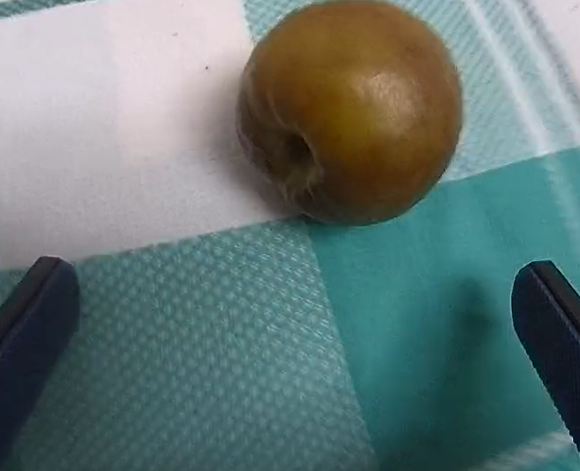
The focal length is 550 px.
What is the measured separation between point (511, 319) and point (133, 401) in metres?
0.091

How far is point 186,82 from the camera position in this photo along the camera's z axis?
0.139 m

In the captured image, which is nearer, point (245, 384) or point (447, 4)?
point (245, 384)

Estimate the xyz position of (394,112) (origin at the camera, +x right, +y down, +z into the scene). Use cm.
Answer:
(1.9, -2.2, 9.6)

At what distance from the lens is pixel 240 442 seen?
0.115m

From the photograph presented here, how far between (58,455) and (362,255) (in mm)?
85

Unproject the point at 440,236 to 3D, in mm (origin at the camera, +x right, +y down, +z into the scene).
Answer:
(37, 1, 134)

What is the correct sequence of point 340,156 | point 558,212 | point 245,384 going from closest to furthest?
point 340,156, point 245,384, point 558,212

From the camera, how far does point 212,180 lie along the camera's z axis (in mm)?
132

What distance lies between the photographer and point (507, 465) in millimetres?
118

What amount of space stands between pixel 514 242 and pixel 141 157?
9.8 cm

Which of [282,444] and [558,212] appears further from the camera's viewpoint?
[558,212]

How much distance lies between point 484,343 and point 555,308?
0.033m

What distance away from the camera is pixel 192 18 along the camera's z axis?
0.145m

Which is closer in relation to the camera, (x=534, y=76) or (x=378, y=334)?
(x=378, y=334)

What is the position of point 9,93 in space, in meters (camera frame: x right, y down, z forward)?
(-0.077, -0.035, 0.132)

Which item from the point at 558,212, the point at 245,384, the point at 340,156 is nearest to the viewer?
the point at 340,156

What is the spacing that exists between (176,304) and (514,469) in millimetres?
90

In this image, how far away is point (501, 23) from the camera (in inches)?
6.18

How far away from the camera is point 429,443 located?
11.9cm

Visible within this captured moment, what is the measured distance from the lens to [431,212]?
136mm

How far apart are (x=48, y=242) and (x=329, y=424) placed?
77mm

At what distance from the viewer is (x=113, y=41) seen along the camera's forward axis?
0.459 ft
